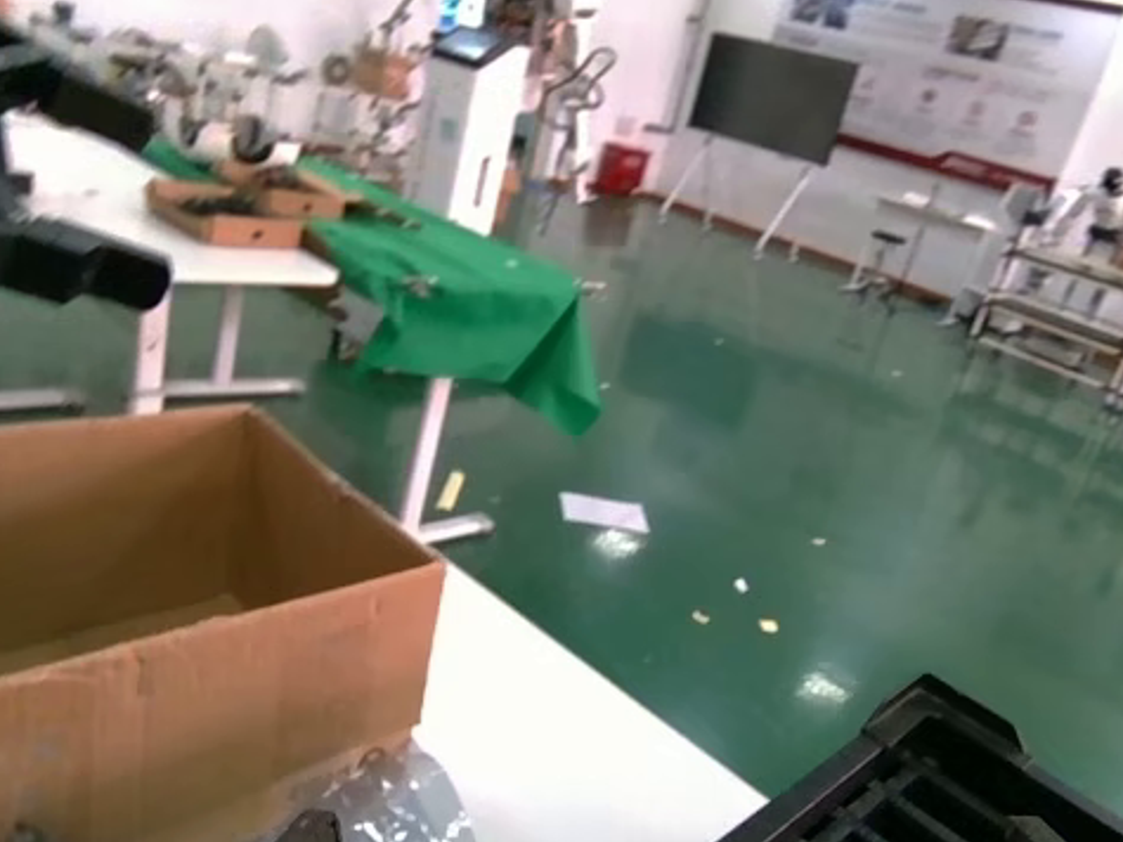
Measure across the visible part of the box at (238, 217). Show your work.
Actual size ≈ 26.8 cm
Edge pixels: (150, 209), (301, 223)
Size in pixels = sqrt((301 - 150)^2 + (223 - 209)^2) = 152 px
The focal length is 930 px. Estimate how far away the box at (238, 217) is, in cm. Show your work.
Depth = focal length * actual size / size in pixels = 930 * 26.8 / 152 = 164.0 cm
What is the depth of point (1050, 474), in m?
4.239
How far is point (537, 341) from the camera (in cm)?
212.5
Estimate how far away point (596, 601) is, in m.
2.291
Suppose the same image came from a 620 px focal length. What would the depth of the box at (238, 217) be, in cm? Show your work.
Depth = focal length * actual size / size in pixels = 620 * 26.8 / 152 = 109.3 cm
